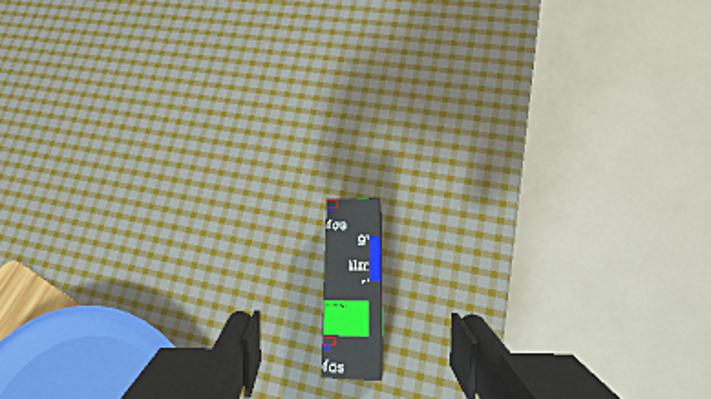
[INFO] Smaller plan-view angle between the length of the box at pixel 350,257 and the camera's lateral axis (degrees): 89 deg
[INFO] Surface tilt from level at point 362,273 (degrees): 0 deg
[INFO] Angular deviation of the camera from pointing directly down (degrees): 16 deg
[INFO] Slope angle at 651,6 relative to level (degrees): 0 deg
